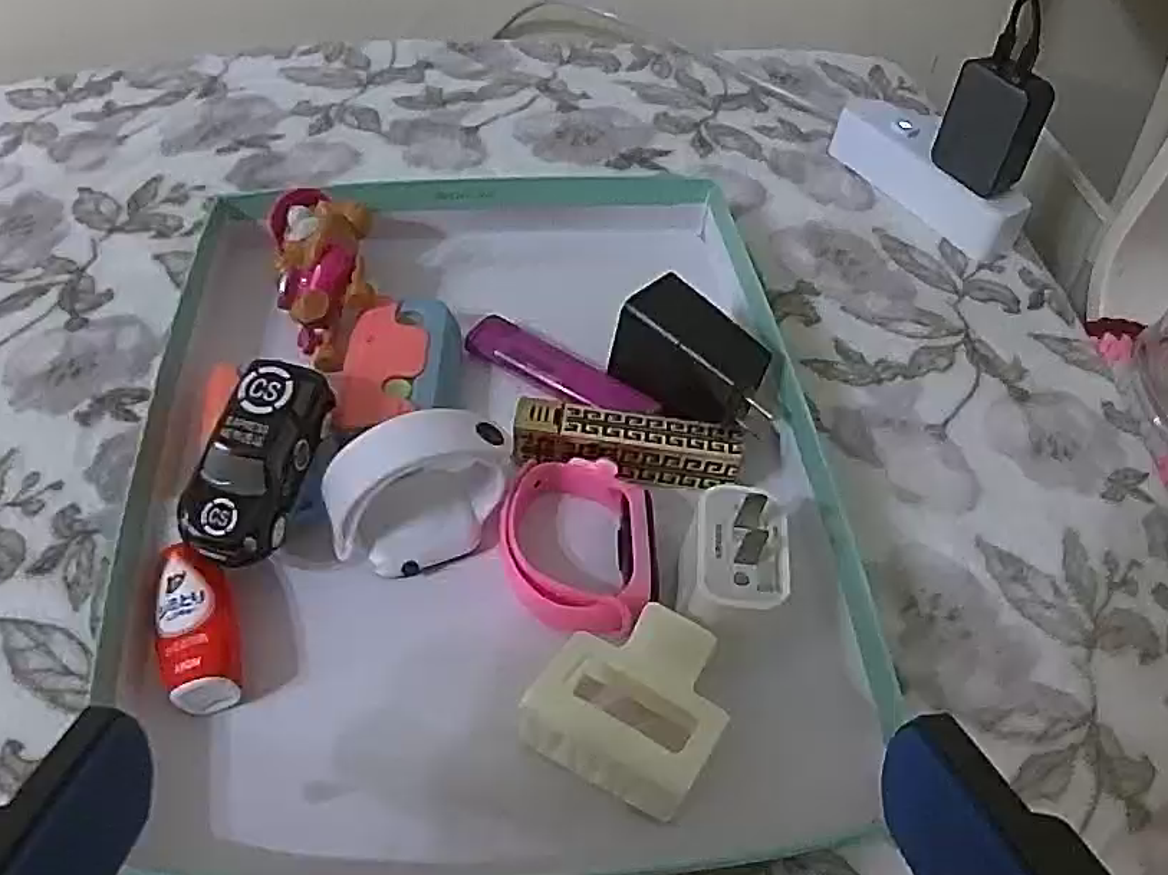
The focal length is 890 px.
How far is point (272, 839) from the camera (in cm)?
23.3
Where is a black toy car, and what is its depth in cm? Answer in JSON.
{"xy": [233, 510], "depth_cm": 26.3}
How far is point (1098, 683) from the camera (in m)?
0.264
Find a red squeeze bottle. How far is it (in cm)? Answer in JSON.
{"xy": [193, 595], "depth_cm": 26.0}
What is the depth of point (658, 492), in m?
0.313
